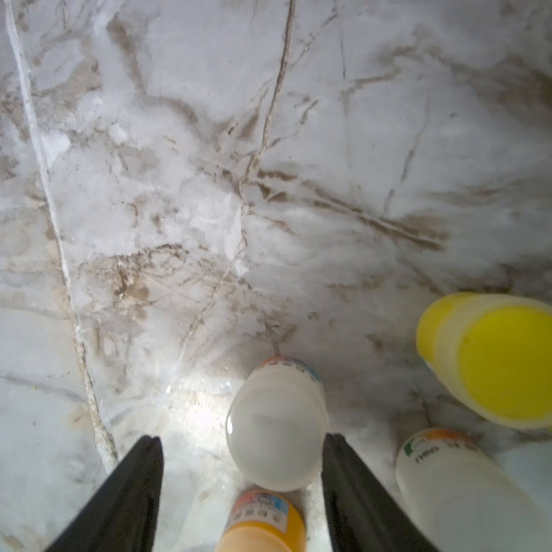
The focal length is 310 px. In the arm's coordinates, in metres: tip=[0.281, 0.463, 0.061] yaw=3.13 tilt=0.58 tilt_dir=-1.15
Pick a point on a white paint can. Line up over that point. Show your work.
White paint can: at (278, 429)
Spot straight below the gripper: (251, 436)
Gap right in the picture ≈ 0.010 m
Gap up in the picture ≈ 0.003 m
Picture right, in the arm's axes = (cos(yaw), sin(yaw)) = (cos(3.13), sin(3.13)) = (-1.000, 0.012)
Picture up, in the arm's axes = (-sin(yaw), cos(yaw)) = (-0.012, -1.000)
Move = gap right × picture right + gap up × picture up = 0.010 × (-1.000, 0.012) + 0.003 × (-0.012, -1.000) = (-0.010, -0.003) m
New position = tip + move = (0.281, 0.463) + (-0.010, -0.003) = (0.271, 0.460) m
Distance to move = √((-0.010)² + (-0.003)²) = 0.010 m
Lined up already (within 0.02 m)? 0.010 < 0.02, so yes
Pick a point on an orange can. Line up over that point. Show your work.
Orange can: at (265, 521)
Spot straight below the gripper: (251, 436)
Gap right in the picture ≈ 0.002 m
Gap up in the picture ≈ -0.034 m
Picture right, in the arm's axes = (cos(yaw), sin(yaw)) = (cos(3.13), sin(3.13)) = (-1.000, 0.012)
Picture up, in the arm's axes = (-sin(yaw), cos(yaw)) = (-0.012, -1.000)
Move = gap right × picture right + gap up × picture up = 0.002 × (-1.000, 0.012) + (-0.034) × (-0.012, -1.000) = (-0.002, 0.034) m
New position = tip + move = (0.281, 0.463) + (-0.002, 0.034) = (0.279, 0.497) m
Distance to move = √((-0.002)² + 0.034²) = 0.034 m
Lined up already (within 0.02 m)? 0.034 ≥ 0.02, so no
